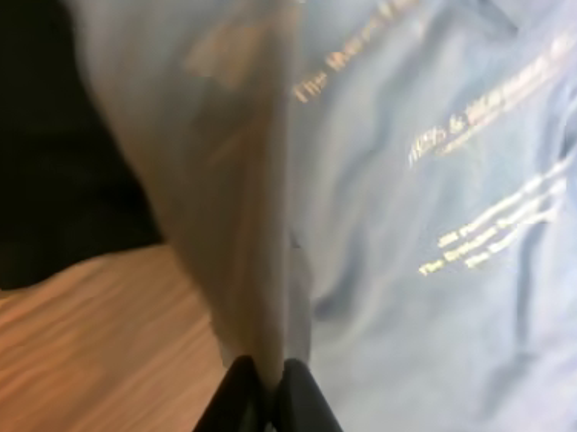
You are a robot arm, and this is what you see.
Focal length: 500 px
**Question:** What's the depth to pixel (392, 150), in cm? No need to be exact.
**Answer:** ~20 cm

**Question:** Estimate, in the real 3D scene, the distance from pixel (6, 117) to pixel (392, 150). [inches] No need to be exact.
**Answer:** ~6 in

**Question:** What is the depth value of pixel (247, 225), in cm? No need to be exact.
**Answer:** ~21 cm

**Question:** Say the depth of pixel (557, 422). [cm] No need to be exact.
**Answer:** ~29 cm

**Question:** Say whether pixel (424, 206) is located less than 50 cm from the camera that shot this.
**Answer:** Yes

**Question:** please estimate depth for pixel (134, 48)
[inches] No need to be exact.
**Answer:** ~7 in

